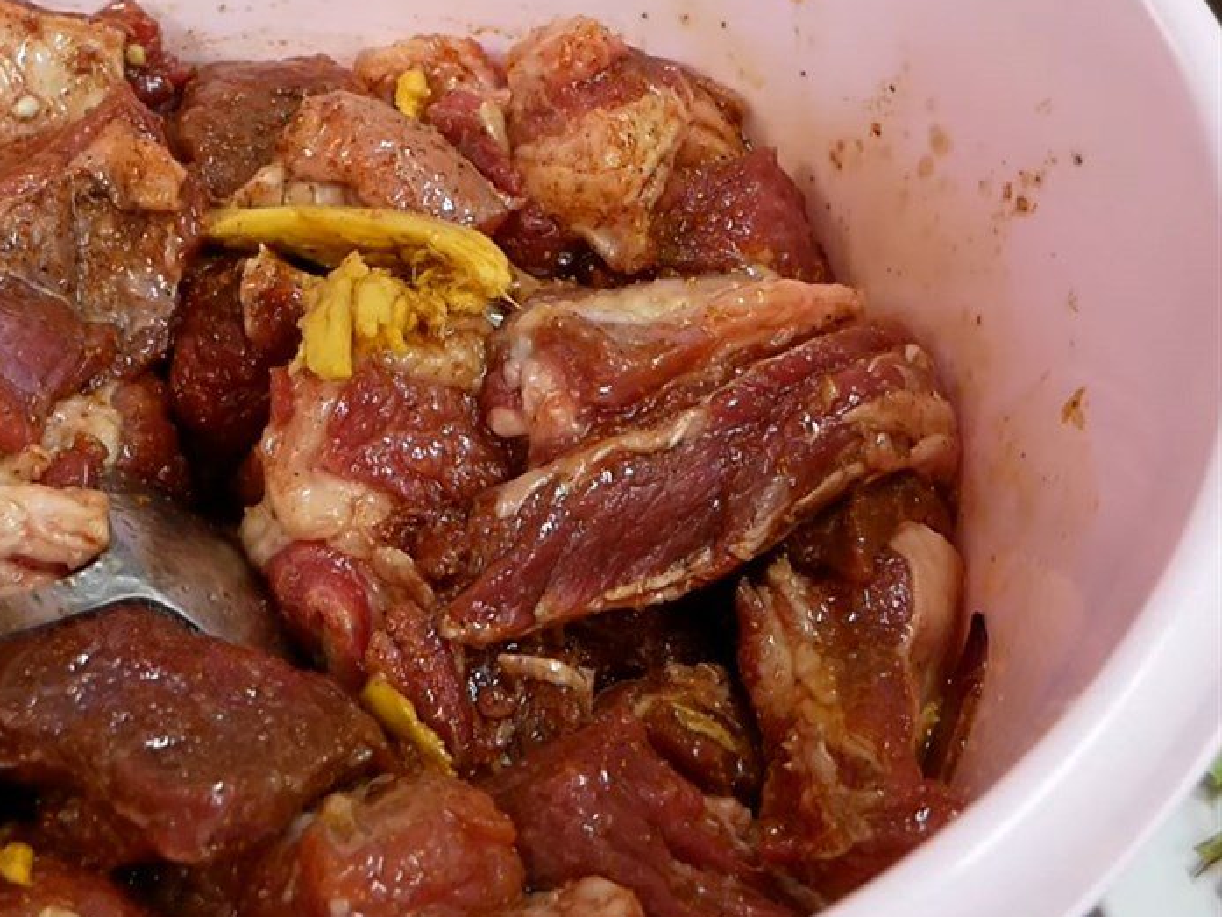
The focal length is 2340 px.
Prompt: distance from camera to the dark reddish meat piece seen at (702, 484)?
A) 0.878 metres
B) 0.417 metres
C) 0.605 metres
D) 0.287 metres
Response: B

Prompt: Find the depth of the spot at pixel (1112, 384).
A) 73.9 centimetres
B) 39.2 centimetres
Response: B

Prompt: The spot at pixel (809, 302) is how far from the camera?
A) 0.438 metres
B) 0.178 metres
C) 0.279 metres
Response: A

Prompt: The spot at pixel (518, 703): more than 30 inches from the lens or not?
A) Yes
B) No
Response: B

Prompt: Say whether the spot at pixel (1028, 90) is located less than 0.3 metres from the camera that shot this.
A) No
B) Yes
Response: A

